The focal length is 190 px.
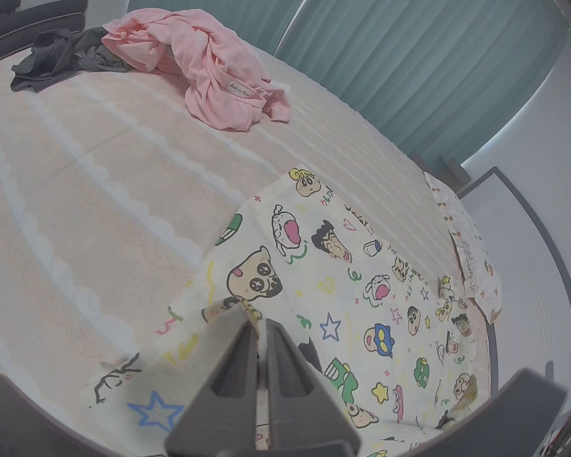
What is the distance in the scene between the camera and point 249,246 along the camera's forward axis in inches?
6.24

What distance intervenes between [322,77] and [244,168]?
135.0 centimetres

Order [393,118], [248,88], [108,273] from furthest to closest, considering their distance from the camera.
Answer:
1. [393,118]
2. [248,88]
3. [108,273]

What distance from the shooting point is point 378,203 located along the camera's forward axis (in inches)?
14.83

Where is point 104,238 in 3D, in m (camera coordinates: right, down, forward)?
(-0.132, 0.008, 0.103)

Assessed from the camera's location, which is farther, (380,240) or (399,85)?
(399,85)

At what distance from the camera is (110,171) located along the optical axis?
0.416 feet

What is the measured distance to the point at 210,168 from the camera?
0.193m

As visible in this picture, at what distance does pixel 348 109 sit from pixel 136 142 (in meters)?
1.004

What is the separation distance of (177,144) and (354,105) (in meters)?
1.421

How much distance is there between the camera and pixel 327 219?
0.239 meters

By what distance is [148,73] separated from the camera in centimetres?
23.1

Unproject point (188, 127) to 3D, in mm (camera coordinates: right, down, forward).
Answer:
(-125, -134, 210)

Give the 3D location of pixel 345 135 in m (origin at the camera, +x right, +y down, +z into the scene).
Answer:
(0.189, -0.282, 0.537)

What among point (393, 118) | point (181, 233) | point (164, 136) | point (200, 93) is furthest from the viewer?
point (393, 118)

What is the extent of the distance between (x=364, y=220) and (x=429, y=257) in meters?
0.259

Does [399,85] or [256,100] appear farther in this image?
[399,85]

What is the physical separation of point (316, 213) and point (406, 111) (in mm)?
1465

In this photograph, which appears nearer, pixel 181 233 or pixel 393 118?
pixel 181 233

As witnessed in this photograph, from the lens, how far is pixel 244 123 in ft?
0.825

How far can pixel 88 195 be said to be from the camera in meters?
0.107

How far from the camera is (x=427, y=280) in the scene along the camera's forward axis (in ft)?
1.106

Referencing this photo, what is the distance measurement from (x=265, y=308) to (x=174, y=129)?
229mm
